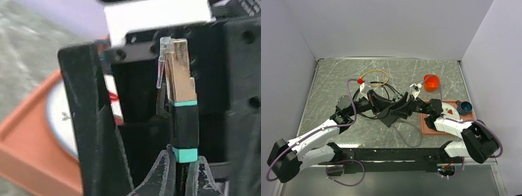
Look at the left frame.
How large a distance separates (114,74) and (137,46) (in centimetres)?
2.4

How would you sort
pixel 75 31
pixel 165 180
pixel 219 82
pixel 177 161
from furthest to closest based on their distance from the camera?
pixel 75 31
pixel 219 82
pixel 177 161
pixel 165 180

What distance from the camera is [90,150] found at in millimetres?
198

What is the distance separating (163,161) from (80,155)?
76 mm

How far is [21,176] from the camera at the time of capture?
46.6 centimetres

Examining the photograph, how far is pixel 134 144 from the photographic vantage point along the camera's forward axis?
227 mm

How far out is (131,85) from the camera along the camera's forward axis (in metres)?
0.23

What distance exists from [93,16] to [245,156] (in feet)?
2.15

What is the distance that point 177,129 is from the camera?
0.13 meters

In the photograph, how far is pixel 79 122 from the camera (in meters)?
0.21

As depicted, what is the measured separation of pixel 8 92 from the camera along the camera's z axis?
23.07 inches

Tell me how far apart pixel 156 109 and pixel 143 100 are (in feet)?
0.04

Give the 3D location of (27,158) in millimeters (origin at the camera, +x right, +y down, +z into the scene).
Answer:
(-114, 69, 459)

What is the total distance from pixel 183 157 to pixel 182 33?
0.300 feet

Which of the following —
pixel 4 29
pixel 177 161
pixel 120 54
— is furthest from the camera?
pixel 4 29

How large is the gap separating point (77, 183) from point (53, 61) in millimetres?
265

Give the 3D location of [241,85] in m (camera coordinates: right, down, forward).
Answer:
(0.053, -0.006, 0.179)

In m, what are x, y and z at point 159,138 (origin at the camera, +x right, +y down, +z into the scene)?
(0.017, 0.024, 0.223)

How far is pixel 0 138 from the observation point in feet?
1.57

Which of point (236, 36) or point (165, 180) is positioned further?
point (236, 36)

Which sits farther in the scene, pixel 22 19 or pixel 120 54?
pixel 22 19

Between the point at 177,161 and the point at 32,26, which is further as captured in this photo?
the point at 32,26

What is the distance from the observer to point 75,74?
0.693 ft
